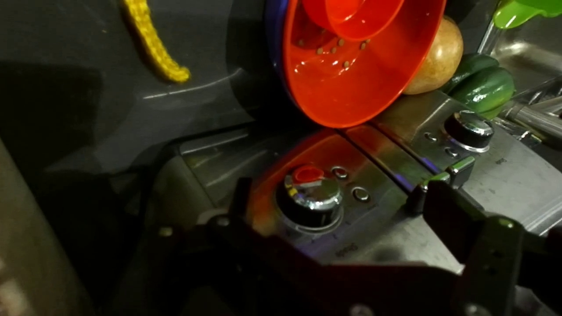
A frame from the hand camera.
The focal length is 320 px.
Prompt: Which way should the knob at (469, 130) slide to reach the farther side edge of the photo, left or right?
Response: Left.

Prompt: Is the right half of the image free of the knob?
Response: No.

